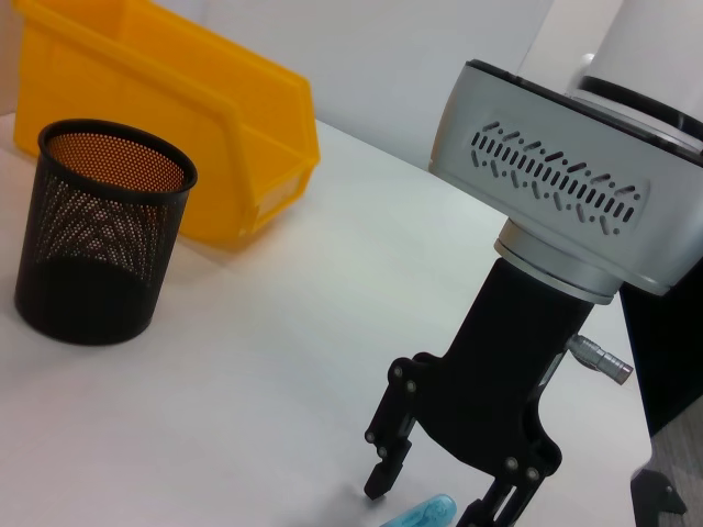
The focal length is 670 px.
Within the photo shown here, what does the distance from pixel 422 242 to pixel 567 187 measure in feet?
1.45

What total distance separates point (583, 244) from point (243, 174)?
0.28m

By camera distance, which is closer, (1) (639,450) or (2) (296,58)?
(1) (639,450)

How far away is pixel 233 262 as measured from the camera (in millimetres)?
514

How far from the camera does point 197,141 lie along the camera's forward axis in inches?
18.65

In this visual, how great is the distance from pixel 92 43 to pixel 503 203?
0.34 m

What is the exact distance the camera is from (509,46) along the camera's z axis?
0.82m

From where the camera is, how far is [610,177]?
0.23 metres

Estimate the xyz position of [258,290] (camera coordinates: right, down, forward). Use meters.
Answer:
(-0.063, 0.018, 0.495)

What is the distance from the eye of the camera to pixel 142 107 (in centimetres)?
47.5

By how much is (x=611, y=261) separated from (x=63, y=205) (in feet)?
0.85

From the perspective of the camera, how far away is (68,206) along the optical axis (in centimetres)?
34.0

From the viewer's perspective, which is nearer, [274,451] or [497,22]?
[274,451]

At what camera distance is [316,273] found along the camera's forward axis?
0.55 meters

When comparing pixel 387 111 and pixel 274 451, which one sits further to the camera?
pixel 387 111

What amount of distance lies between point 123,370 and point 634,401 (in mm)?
421

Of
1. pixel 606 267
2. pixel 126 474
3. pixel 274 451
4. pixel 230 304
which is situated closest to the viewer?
pixel 606 267

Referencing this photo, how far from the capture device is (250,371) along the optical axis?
41.7 centimetres

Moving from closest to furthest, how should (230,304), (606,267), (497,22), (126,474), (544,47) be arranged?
1. (606,267)
2. (126,474)
3. (230,304)
4. (497,22)
5. (544,47)

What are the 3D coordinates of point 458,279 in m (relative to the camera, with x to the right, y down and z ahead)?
(0.109, 0.012, 0.639)

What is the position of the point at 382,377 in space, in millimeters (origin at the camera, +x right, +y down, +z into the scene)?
(27, 77, 464)

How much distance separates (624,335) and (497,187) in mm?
491

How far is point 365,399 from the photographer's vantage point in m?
0.44
